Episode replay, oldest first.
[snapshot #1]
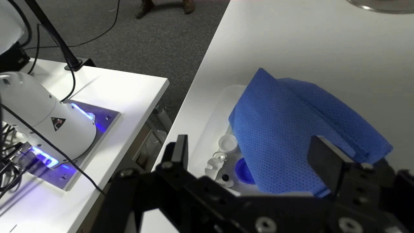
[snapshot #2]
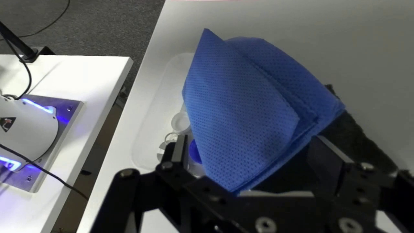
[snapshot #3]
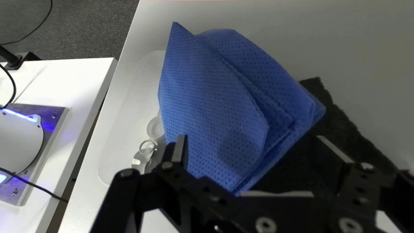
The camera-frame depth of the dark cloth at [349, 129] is 9.4 in.
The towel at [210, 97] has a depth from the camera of 8.2 in.
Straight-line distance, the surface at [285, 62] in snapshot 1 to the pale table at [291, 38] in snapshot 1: 3.3 in.
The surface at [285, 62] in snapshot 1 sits 18.4 in from the camera.
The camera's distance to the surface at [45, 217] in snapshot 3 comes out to 19.4 in.
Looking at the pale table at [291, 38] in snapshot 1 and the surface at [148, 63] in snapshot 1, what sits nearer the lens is the pale table at [291, 38] in snapshot 1.
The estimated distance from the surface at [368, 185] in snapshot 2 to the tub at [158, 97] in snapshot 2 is 12.2 in.
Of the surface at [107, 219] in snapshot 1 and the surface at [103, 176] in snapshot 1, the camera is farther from the surface at [103, 176] in snapshot 1.
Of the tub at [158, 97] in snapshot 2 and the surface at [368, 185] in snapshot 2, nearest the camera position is the surface at [368, 185] in snapshot 2.
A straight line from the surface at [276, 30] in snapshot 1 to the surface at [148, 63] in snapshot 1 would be 68.3 in long.
